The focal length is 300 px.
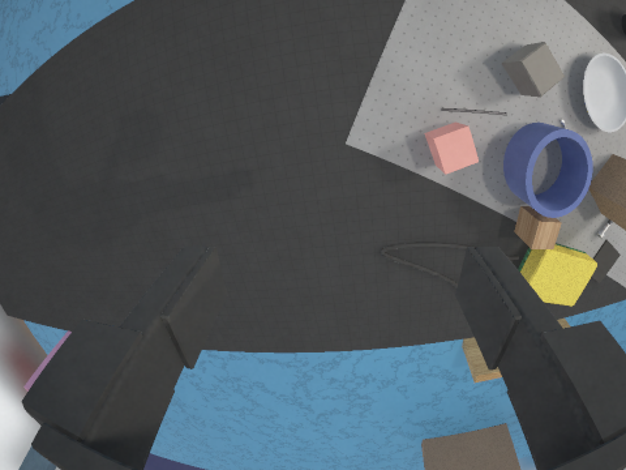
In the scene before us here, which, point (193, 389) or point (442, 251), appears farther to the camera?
point (193, 389)

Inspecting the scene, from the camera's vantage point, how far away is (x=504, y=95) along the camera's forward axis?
0.747 ft

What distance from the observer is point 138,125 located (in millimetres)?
288

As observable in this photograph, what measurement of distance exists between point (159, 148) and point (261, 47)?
158 millimetres

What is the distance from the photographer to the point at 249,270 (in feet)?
1.172

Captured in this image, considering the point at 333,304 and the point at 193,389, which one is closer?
the point at 333,304

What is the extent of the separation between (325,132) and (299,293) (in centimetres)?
19.5

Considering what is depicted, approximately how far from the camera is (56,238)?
388mm

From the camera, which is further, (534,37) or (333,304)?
(333,304)

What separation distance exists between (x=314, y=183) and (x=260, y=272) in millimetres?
131

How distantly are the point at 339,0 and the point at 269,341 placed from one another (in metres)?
0.429

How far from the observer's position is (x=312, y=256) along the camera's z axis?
337mm

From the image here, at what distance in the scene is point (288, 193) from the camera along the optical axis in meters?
0.306

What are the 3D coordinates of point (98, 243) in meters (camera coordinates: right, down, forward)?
(-0.331, 0.013, 0.375)

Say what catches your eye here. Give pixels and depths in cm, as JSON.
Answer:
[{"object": "bowl", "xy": [607, 92], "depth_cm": 18.9}, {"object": "block", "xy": [536, 229], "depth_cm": 24.3}, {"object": "cube", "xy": [451, 146], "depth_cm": 22.9}, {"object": "sponge", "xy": [557, 273], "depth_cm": 27.1}]

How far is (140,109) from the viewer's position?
0.915 ft

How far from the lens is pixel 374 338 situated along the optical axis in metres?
0.387

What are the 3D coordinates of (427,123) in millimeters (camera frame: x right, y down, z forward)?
(108, -107, 255)
